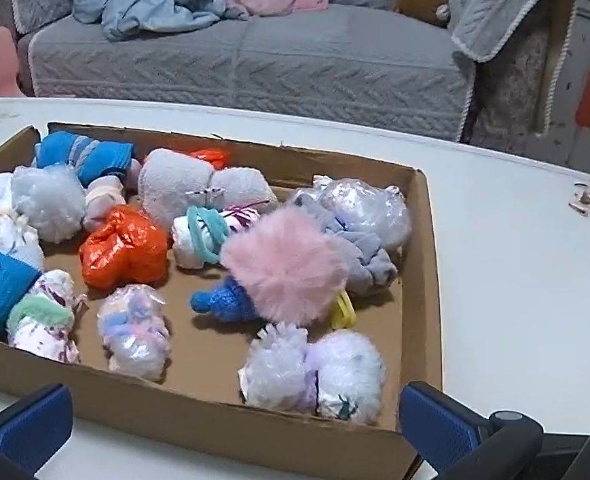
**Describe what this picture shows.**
A shallow cardboard box holding bundled bits of cloth and plastic in various colors sits on a white table, with a grey quilted sofa behind it and dark blue gripper fingers at the lower edge.

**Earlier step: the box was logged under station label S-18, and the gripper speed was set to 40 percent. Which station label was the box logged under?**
S-18

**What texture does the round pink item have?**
Fluffy and fur-like

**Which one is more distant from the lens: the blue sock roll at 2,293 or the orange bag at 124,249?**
orange bag

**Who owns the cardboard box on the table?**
The photo can't tell us who owns the box.

